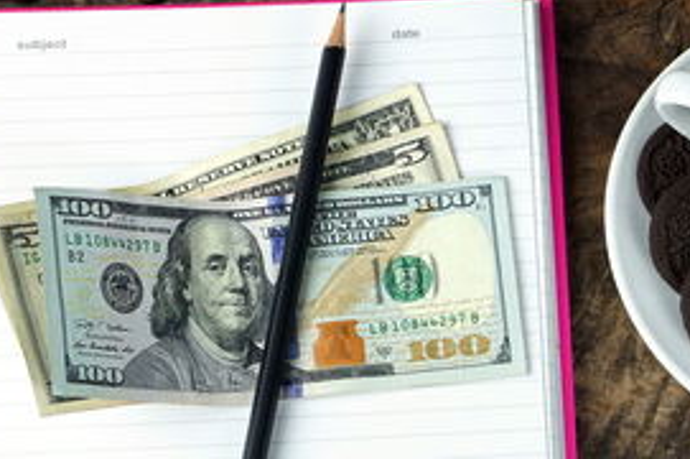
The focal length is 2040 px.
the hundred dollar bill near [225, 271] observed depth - 673mm
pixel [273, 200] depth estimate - 677mm
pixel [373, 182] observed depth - 679mm
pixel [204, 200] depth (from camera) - 678mm
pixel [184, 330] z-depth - 669mm
